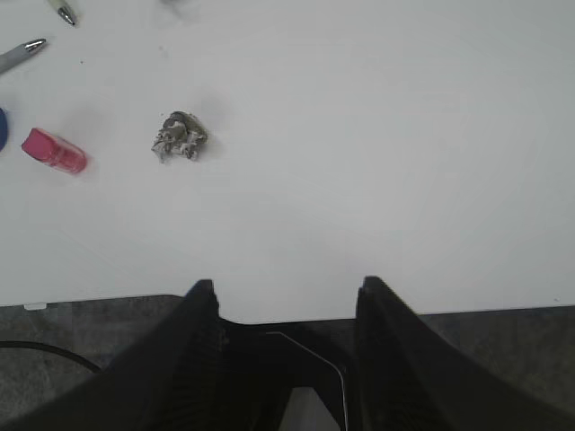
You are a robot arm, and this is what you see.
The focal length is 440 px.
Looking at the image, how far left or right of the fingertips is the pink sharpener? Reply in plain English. Something like 15.7 centimetres left.
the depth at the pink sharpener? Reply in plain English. Close to 31.4 centimetres.
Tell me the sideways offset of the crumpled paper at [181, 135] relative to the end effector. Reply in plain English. 6.9 centimetres left, more or less.
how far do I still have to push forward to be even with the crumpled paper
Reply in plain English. 20.3 centimetres from the fingertips.
